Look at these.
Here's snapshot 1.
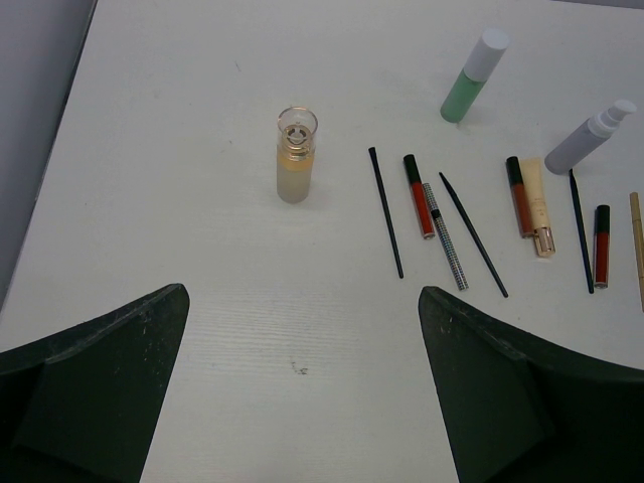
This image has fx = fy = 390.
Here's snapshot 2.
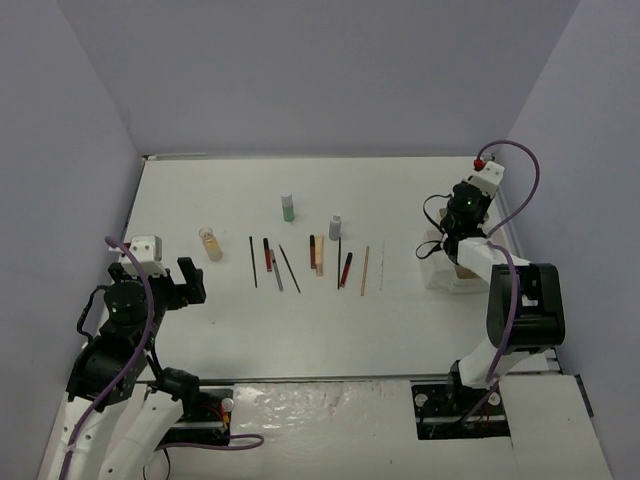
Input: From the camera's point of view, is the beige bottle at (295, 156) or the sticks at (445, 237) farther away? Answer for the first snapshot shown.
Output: the sticks
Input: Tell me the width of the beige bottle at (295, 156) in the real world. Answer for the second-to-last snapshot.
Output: 3.4 cm
